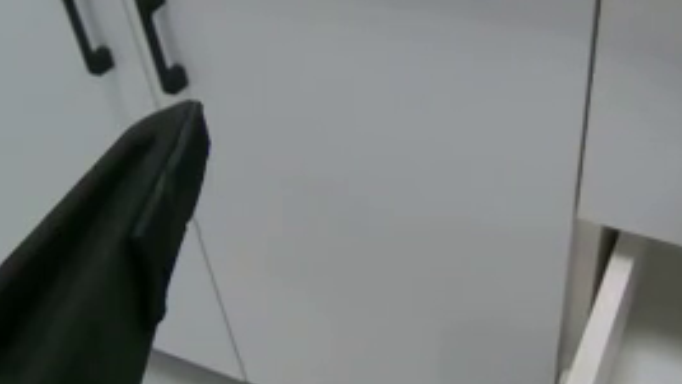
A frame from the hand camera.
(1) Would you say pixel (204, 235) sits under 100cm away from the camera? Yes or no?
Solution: yes
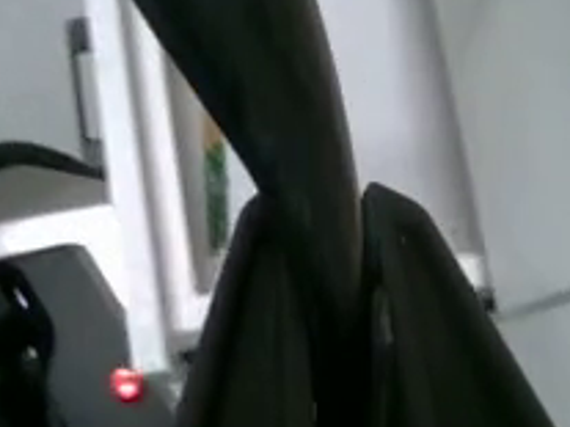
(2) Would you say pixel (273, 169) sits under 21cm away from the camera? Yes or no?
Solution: yes
